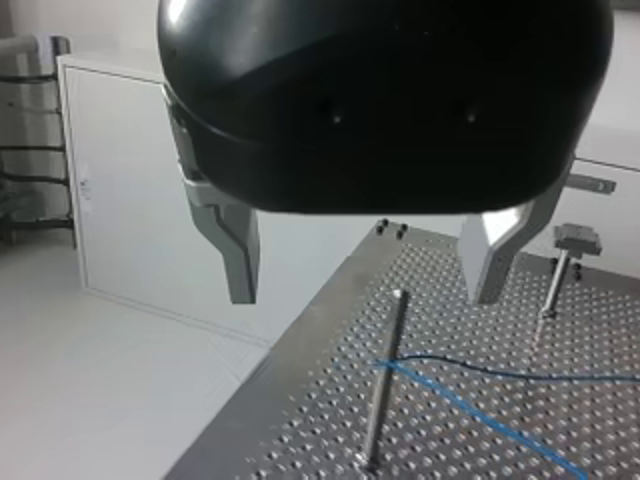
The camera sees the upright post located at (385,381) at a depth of 0.43 metres.
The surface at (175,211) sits 1.65 metres from the camera.
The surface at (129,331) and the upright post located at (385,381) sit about 1.44 metres from each other.
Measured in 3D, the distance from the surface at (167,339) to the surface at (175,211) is 0.37 metres.
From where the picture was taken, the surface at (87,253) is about 1.84 metres away.
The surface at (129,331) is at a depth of 1.74 metres.
